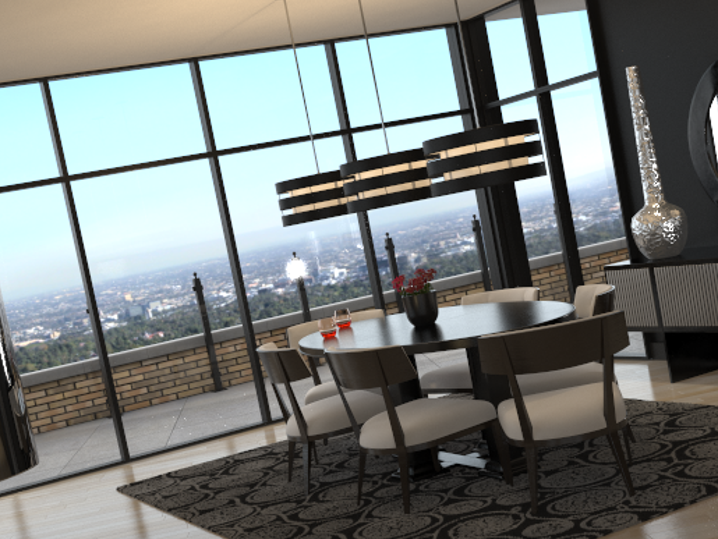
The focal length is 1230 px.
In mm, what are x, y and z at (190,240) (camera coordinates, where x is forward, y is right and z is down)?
(8922, -1223, -208)

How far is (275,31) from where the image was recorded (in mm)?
8530

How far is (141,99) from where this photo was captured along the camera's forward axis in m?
8.82

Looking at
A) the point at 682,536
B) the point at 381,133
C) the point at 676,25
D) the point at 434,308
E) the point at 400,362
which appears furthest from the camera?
the point at 381,133

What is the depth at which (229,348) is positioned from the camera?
9.01m

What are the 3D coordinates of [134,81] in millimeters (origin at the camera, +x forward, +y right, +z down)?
(8798, -1593, -1329)

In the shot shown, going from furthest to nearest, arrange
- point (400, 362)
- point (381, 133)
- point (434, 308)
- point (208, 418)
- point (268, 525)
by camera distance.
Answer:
1. point (381, 133)
2. point (208, 418)
3. point (434, 308)
4. point (268, 525)
5. point (400, 362)

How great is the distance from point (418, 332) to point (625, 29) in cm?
323

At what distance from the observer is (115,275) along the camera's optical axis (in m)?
8.67

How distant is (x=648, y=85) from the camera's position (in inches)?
324

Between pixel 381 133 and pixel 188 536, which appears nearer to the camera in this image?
pixel 188 536

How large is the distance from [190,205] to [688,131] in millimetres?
3486

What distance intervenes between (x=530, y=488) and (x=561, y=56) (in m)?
4.54

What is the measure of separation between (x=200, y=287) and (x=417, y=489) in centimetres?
336

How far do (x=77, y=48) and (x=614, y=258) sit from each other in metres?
3.98

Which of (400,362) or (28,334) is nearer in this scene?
(400,362)

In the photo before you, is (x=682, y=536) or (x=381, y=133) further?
(x=381, y=133)

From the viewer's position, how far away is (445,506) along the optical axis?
18.4 ft

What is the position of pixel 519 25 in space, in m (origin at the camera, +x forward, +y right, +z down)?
(9.36, 1.20, -1.82)

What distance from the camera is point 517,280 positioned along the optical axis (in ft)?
32.6

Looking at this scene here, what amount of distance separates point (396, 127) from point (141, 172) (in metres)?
2.09

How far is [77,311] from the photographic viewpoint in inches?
336

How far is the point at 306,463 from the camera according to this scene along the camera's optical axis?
6.42 metres
